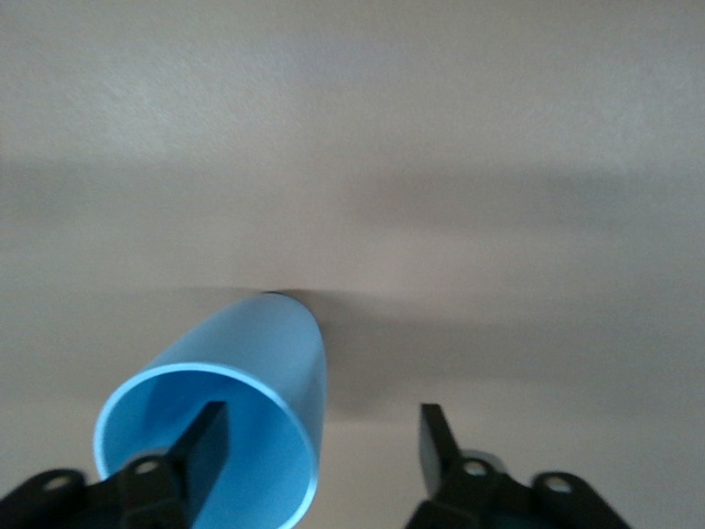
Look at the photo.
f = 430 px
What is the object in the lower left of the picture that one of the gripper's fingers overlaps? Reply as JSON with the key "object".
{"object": "cup"}
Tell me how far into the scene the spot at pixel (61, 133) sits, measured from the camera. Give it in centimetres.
21.8
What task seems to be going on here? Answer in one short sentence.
A gripper seems to be about to grasp a cup by its rim, or has just let go of it.
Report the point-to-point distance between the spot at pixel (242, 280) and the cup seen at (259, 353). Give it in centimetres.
9.3
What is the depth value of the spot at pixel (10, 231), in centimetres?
23.4
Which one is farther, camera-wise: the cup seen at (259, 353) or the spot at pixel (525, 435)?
spot at pixel (525, 435)
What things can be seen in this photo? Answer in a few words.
A blue cup, black gripper fingers and a plain grey surface.
